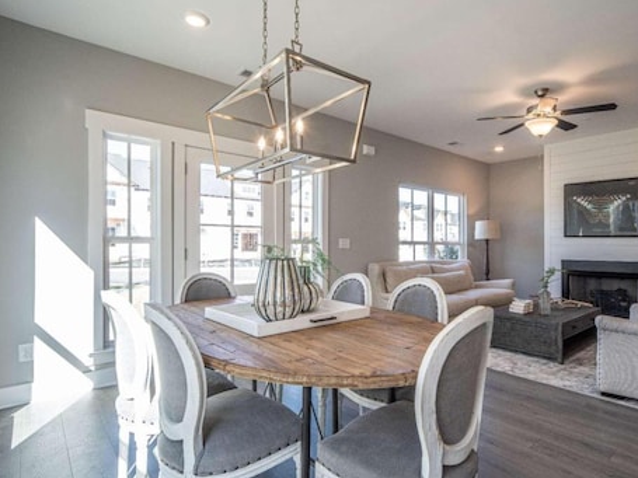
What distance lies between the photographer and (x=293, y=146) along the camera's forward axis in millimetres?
1450

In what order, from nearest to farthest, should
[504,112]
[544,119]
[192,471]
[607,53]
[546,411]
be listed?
[192,471] < [546,411] < [607,53] < [544,119] < [504,112]

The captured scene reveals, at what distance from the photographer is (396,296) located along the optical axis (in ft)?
7.62

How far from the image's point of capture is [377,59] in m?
3.28

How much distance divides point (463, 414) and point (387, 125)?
14.9 feet

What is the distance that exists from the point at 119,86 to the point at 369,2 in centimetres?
222

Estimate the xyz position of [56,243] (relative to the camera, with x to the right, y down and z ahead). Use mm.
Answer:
(-1970, 32, 3211)

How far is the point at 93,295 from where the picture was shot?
3.30m

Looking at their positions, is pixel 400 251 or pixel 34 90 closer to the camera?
pixel 34 90

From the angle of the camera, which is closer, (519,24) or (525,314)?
(519,24)

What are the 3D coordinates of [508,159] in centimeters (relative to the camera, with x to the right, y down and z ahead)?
(358, -150, 666)

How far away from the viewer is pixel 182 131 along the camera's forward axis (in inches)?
146

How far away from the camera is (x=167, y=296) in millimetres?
3655

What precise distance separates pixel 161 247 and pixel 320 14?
2.36 m

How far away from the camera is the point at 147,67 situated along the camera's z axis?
3576 mm

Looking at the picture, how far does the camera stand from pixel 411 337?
1.57 metres

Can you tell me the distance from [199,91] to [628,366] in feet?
14.1

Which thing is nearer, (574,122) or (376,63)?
(376,63)

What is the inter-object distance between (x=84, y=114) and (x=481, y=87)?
3.57 m

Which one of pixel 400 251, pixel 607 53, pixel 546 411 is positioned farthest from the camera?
pixel 400 251

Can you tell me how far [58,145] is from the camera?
3.22 m

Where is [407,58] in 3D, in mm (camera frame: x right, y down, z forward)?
(789, -1579, 3219)

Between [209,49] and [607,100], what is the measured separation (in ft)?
13.5
